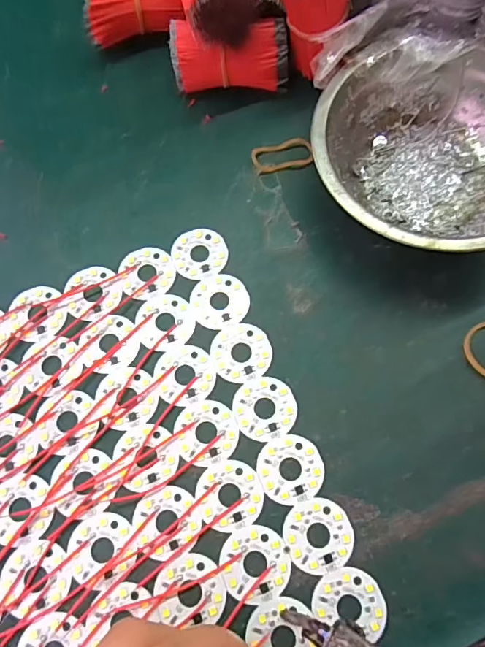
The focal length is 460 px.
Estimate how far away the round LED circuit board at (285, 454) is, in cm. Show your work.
Edge pixels: (290, 434), (290, 506)
Physical size ≈ 3.4 cm
Size in the image = 506 - 434 = 72 px
Depth = focal length × physical size / size in the image = 460 × 3.4 / 72 = 21.7 cm
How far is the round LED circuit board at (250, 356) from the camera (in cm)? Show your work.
Edge pixels: (210, 353), (272, 353)
Physical size ≈ 3.2 cm
Size in the image = 272 - 210 = 62 px
Depth = focal length × physical size / size in the image = 460 × 3.2 / 62 = 23.7 cm
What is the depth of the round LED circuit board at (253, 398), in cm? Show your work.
Edge pixels: (264, 376), (264, 442)
Physical size ≈ 3.2 cm
Size in the image = 442 - 376 = 66 px
Depth = focal length × physical size / size in the image = 460 × 3.2 / 66 = 22.3 cm
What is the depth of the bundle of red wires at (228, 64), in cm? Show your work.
Edge pixels: (170, 56), (288, 55)
Physical size ≈ 7.2 cm
Size in the image = √((288 - 170)² + (56 - 55)²) = 118 px
Depth = focal length × physical size / size in the image = 460 × 7.2 / 118 = 28.1 cm
